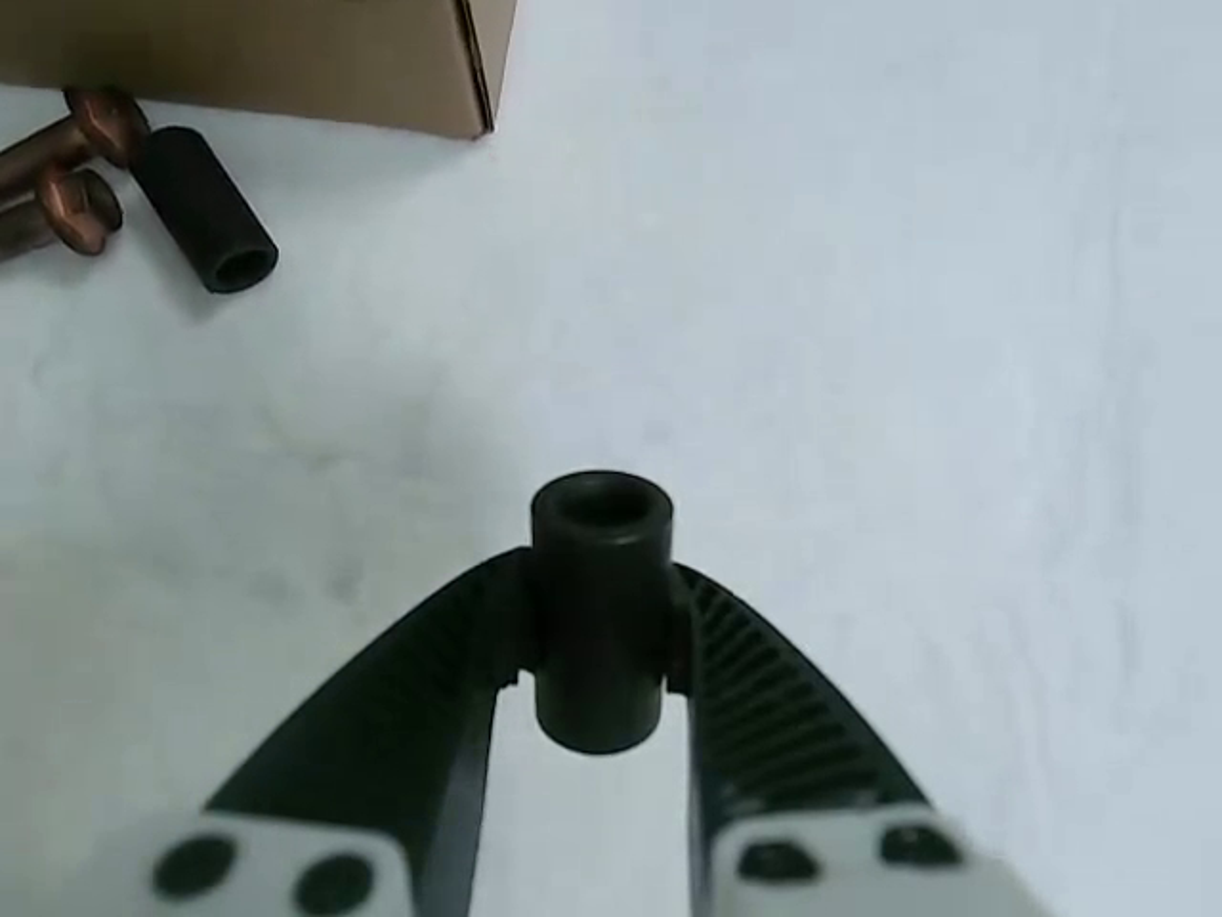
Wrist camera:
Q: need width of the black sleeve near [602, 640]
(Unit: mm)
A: About 21 mm
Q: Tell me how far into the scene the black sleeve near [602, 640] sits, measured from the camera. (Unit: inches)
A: About 4.9 in
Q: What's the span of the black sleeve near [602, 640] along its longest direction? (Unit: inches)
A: About 1.7 in
